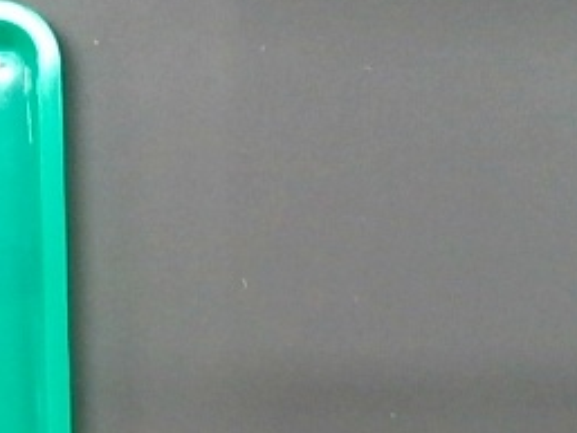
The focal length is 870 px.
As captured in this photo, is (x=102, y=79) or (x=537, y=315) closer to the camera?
(x=102, y=79)

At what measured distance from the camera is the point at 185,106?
551mm

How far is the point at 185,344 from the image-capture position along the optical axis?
1.838 ft

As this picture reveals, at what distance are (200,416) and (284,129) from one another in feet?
0.633

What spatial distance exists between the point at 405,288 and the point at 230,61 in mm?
182

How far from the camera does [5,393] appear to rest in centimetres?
54.3

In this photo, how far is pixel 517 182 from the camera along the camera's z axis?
0.585 m

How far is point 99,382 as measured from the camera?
55.4 cm

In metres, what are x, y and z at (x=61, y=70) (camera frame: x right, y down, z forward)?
(-0.141, -0.091, 0.537)

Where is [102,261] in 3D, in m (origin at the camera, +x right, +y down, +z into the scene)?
(-0.120, 0.028, 0.549)

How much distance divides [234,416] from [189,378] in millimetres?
40

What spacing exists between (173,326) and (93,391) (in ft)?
0.226

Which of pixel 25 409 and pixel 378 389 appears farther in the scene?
pixel 378 389

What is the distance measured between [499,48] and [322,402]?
248mm

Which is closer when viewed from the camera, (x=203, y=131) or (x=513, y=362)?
(x=203, y=131)

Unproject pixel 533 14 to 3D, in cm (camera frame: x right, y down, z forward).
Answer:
(14.6, -12.1, 57.9)

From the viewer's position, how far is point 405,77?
570mm

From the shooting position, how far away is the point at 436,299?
58.2cm

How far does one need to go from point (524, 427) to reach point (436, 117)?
213 millimetres

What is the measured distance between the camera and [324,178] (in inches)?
22.30

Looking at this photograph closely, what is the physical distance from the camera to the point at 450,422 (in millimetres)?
590
